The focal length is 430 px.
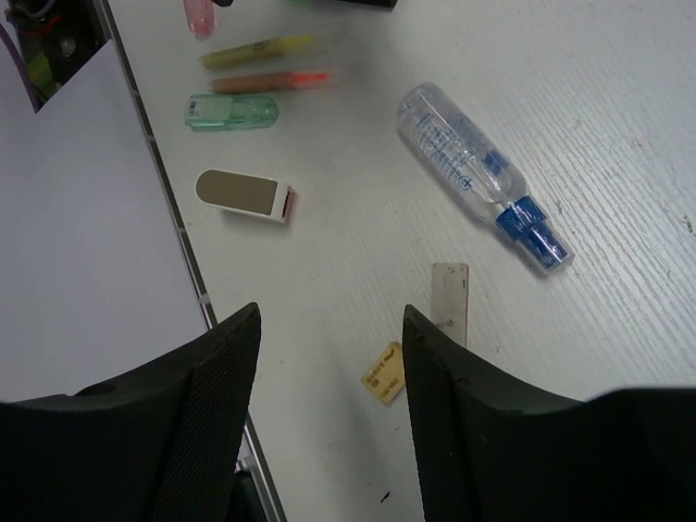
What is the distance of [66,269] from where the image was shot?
407mm

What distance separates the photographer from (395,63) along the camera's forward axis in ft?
0.949

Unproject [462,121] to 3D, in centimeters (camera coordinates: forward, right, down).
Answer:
(24.3, 6.5, -8.4)

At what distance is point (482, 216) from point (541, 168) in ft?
0.152

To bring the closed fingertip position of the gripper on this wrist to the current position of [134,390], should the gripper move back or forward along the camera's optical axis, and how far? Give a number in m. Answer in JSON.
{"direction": "back", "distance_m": 0.075}

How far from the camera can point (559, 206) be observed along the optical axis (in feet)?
0.790

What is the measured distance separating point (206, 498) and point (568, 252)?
0.660 ft

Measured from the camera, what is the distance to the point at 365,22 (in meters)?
0.301

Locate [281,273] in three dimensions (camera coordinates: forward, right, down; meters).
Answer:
(0.311, -0.049, 0.004)

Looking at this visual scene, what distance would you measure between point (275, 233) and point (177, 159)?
0.404 feet

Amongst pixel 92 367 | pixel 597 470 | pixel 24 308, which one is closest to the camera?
pixel 597 470

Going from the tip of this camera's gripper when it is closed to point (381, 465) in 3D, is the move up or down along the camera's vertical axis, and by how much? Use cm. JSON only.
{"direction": "down", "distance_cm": 10.9}

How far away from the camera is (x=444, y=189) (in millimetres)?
268

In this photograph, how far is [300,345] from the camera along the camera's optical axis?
11.76 inches

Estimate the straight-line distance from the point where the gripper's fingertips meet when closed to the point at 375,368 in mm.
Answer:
124

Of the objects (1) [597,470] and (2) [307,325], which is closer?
(1) [597,470]

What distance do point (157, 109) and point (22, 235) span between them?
8.29 inches

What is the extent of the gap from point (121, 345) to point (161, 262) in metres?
0.083

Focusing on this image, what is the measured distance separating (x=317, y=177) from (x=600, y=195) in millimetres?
179

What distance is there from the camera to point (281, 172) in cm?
31.8

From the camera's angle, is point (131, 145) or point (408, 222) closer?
point (408, 222)

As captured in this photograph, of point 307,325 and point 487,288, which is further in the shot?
point 307,325

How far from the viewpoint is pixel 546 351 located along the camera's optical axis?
0.237 m

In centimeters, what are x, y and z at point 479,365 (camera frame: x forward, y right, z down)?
(9.3, 2.8, 2.1)

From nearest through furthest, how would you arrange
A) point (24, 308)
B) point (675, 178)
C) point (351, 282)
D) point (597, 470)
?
1. point (597, 470)
2. point (675, 178)
3. point (351, 282)
4. point (24, 308)

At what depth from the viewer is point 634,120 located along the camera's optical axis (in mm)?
230

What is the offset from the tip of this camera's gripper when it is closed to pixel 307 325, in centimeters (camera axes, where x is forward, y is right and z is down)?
(14.9, -2.2, 2.4)
